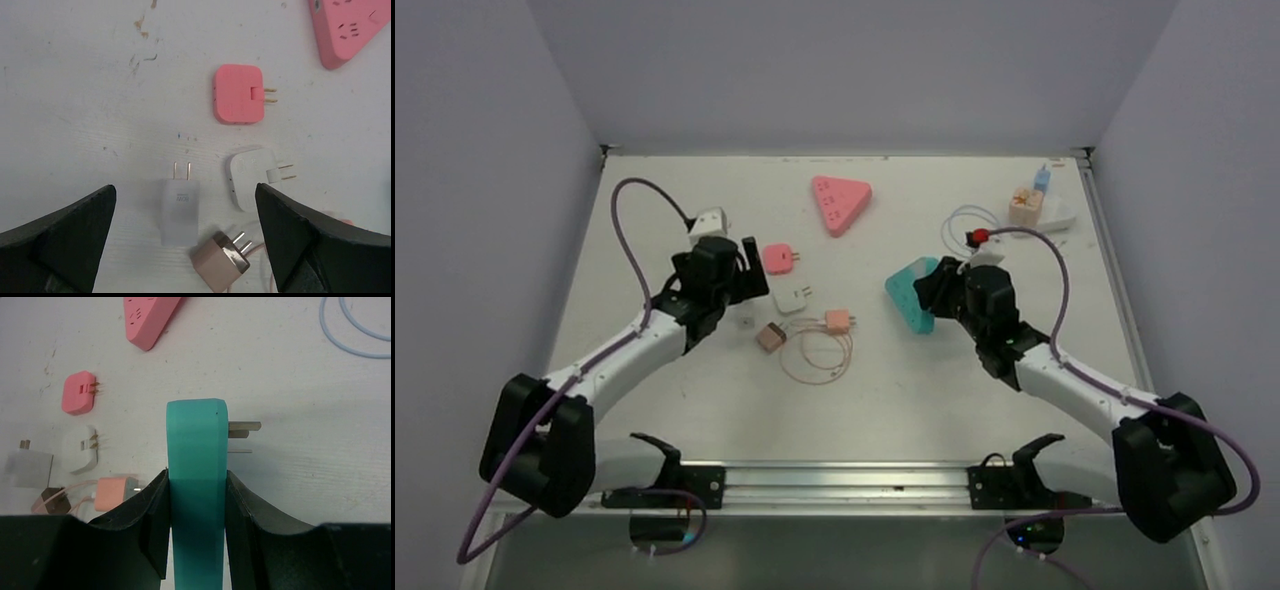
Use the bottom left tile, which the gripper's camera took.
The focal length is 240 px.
The distance between the lens and the teal socket at <196, 480> is 12 centimeters.
The distance between the lens and the spot at pixel <331, 349> is 24 centimeters.
The distance between the lens and the spot at pixel <5, 380> is 51 centimeters.
The distance between the lens and the spot at pixel <186, 459> is 12 centimeters.
The distance between the lens and the spot at pixel <366, 422> is 21 centimeters.
